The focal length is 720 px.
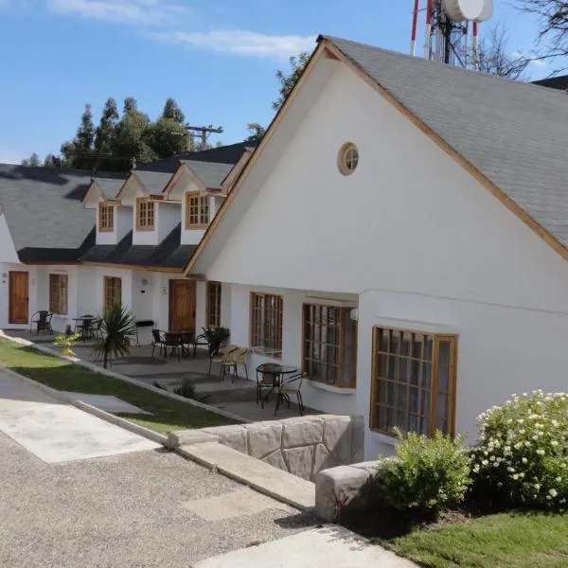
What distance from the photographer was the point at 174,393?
14445mm

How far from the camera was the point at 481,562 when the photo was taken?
518 cm

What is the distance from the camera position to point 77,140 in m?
56.6

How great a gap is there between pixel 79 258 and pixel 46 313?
8.78 ft

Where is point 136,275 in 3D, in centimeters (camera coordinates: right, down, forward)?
(-468, -26, 2278)

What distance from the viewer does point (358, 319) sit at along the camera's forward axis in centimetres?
1226

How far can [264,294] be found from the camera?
1670cm

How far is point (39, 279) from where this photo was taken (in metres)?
27.2

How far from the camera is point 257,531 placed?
6141 mm

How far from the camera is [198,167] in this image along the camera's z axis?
65.8 ft

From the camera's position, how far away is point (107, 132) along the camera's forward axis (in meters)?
55.5

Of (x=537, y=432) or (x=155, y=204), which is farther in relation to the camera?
(x=155, y=204)

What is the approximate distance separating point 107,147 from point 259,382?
42.8m

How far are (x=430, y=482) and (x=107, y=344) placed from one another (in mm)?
12071

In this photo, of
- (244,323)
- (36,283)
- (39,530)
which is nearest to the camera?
(39,530)

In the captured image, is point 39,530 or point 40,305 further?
point 40,305

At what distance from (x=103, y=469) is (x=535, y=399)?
4.76 meters

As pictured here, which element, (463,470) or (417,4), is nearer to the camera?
(463,470)

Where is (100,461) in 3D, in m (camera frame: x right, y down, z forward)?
(-2.16, 2.09, 8.44)

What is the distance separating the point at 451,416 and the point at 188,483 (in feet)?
14.1

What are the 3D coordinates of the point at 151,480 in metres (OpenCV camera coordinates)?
(-1.42, 2.11, 7.69)

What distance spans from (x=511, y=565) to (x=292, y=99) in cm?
943

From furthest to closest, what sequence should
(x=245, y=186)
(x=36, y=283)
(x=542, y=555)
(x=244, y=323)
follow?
(x=36, y=283) > (x=244, y=323) > (x=245, y=186) > (x=542, y=555)
